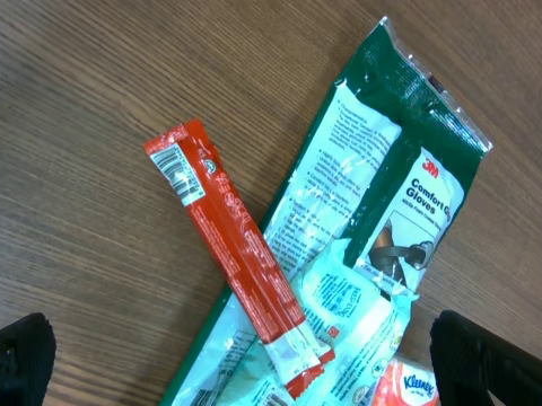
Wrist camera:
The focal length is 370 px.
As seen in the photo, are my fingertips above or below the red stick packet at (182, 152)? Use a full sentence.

The fingertips appear below the red stick packet at (182, 152) in the photo.

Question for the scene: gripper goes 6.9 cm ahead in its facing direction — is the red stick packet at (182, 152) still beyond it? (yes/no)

Yes.

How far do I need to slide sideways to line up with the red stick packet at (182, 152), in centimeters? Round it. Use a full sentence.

With respect to the gripper tips, the lateral displacement of the red stick packet at (182, 152) is 3 cm left.

